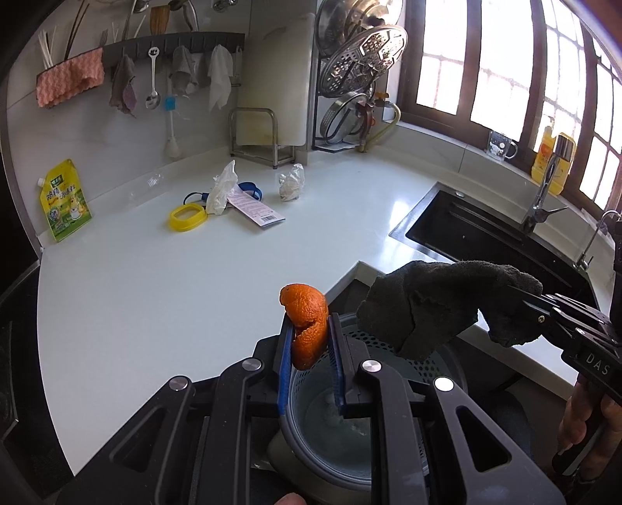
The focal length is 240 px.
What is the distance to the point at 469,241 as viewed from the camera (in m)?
0.626

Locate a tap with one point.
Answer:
(542, 193)

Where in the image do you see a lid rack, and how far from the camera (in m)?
(350, 78), 0.480 m

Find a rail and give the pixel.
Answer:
(175, 43)

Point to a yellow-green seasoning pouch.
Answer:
(64, 202)

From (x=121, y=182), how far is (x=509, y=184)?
1.162 metres

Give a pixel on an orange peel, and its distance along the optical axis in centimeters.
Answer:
(305,326), 10.9 centimeters

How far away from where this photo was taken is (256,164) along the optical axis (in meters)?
0.649

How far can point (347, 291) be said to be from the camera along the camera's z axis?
0.379 meters

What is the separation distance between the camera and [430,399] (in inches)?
2.41

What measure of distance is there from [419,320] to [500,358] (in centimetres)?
23.2

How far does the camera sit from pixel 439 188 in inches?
24.94

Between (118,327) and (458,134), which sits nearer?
(118,327)

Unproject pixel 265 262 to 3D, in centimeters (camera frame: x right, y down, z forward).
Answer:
(-6.5, 0.4, 33.2)

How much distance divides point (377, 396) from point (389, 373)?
0.012m

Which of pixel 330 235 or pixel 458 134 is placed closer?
pixel 330 235

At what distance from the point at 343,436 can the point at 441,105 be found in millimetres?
1096

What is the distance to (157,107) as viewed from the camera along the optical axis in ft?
1.436

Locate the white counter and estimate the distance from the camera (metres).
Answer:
(156, 291), 0.272 metres

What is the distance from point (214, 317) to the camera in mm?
254

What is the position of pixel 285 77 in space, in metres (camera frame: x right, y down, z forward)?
(-0.064, -0.462, 0.474)

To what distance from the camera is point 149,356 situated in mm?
202

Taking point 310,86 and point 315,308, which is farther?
point 310,86
